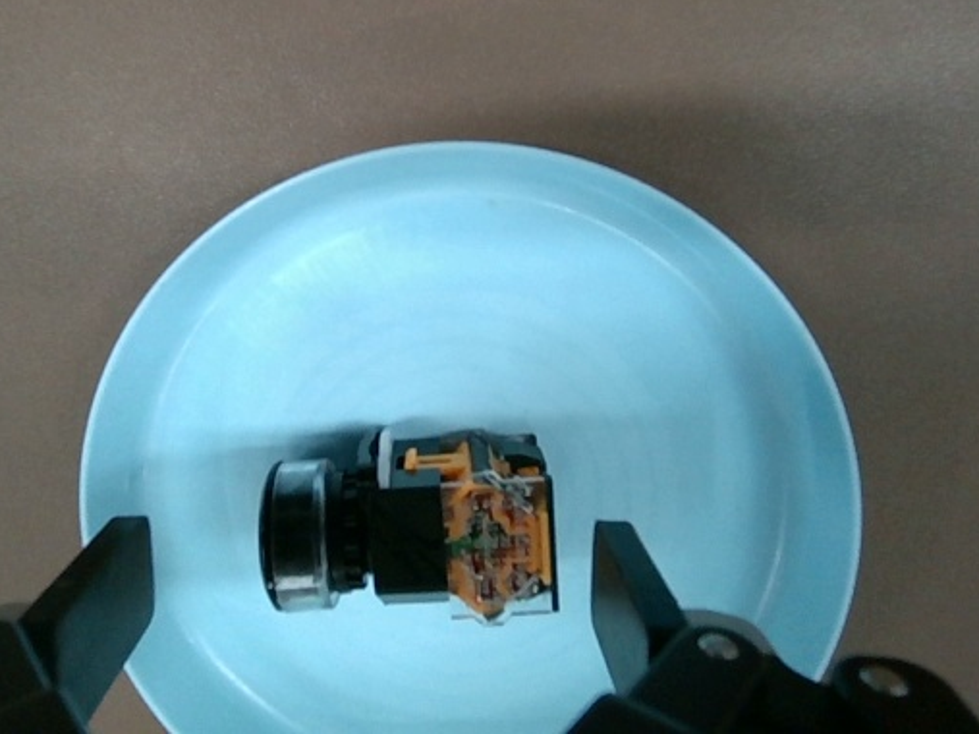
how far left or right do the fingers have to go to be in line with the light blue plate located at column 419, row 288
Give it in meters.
Best guess: 0.010 meters to the right.
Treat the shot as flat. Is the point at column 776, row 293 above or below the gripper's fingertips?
The point at column 776, row 293 appears above the gripper's fingertips in the shot.
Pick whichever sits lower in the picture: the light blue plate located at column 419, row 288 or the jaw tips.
The jaw tips are lower in the picture.
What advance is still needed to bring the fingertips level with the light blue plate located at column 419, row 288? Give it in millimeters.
Around 24 millimeters to go.
